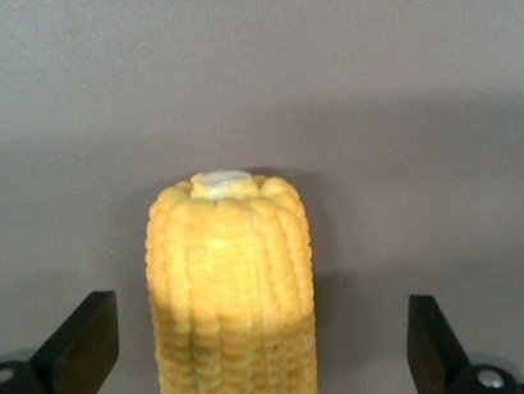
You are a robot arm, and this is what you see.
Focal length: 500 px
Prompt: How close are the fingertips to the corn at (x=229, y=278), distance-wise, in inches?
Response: 1.3 inches.

